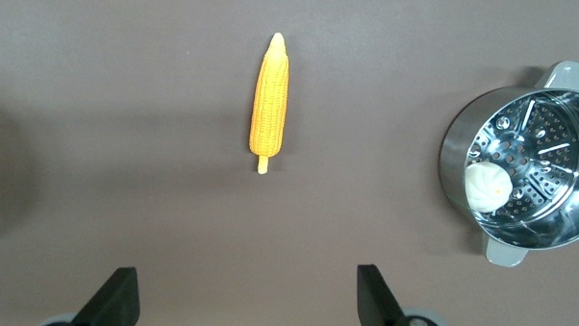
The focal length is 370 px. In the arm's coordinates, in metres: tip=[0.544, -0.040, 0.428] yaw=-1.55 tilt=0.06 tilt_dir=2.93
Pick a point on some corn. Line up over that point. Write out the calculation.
Corn: at (265, 129)
Where the gripper would land: (267, 130)
Offset right in the picture ≈ -0.002 m
Offset up in the picture ≈ 0.002 m
Picture right, in the arm's axes = (cos(yaw), sin(yaw)) = (cos(-1.55), sin(-1.55)) = (0.021, -1.000)
Picture up, in the arm's axes = (-sin(yaw), cos(yaw)) = (1.000, 0.021)
Move = offset right · picture right + offset up · picture up = -0.002 · (0.021, -1.000) + 0.002 · (1.000, 0.021) = (0.002, 0.002) m
New position = tip + move = (0.544, -0.040) + (0.002, 0.002) = (0.546, -0.038) m
Length of the move = √(0.002² + 0.002²) = 0.003 m
Already lined up (within 0.02 m)? 0.003 < 0.02, so yes
